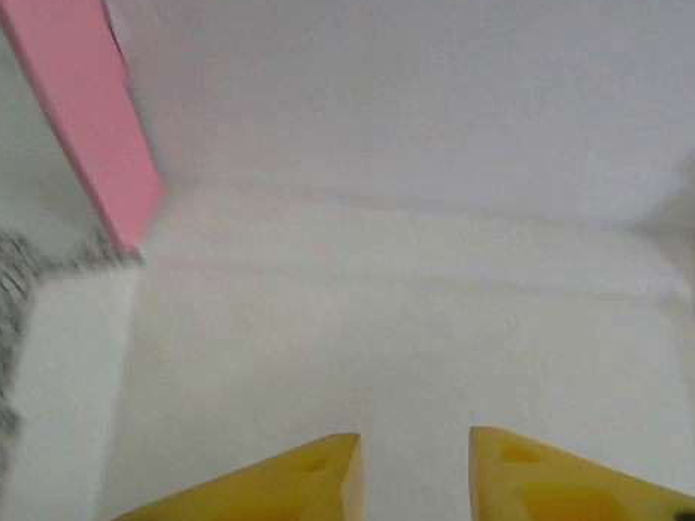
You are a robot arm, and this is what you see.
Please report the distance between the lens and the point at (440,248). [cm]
It's about 19.6 cm away.

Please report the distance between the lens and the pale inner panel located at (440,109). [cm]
It's about 15.3 cm away.

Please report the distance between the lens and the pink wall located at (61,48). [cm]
It's about 11.5 cm away.

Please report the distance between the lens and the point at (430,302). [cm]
It's about 18.9 cm away.

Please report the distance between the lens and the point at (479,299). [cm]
It's about 19.2 cm away.

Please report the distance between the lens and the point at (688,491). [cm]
It's about 17.7 cm away.

